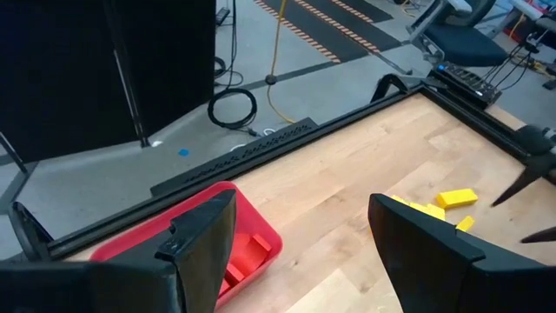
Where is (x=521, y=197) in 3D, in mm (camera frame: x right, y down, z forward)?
(488, 78, 563)

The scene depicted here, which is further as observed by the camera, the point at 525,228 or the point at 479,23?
the point at 479,23

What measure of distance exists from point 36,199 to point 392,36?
3.23 metres

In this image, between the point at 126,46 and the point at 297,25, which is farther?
the point at 297,25

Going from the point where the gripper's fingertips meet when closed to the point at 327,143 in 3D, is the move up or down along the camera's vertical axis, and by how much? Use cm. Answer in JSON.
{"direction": "up", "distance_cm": 5.0}

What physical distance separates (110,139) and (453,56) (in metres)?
2.03

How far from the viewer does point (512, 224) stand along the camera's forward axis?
0.51 metres

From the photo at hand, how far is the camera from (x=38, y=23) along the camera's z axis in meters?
0.96

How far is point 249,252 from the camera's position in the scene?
0.35 meters

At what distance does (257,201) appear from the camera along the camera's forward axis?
451 millimetres

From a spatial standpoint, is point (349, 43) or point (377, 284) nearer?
point (377, 284)

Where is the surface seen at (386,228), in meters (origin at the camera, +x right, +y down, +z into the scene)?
(0.035, 0.023, 0.093)

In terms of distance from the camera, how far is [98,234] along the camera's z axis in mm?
357

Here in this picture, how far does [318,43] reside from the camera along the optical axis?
2617 mm

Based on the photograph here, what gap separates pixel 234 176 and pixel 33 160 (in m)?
1.42

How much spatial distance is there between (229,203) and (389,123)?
620 mm

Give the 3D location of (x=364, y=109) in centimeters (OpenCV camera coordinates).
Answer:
(19.0, -11.3, 63.4)

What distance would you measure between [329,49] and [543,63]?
2.60 metres

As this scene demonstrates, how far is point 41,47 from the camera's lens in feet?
3.34

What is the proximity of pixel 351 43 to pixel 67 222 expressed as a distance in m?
2.62

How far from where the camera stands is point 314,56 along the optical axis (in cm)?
245.0

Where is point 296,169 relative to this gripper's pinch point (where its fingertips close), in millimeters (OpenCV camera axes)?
(19, 0, 397)

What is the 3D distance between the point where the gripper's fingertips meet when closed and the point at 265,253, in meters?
0.26

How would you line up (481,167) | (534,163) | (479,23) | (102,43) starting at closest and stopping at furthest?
(534,163) < (481,167) < (102,43) < (479,23)

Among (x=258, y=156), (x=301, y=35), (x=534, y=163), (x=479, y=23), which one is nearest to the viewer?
(x=534, y=163)

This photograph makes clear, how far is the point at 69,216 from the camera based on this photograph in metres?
1.22

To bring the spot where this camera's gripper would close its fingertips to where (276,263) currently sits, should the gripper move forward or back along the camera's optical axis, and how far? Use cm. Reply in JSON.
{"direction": "forward", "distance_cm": 28.3}
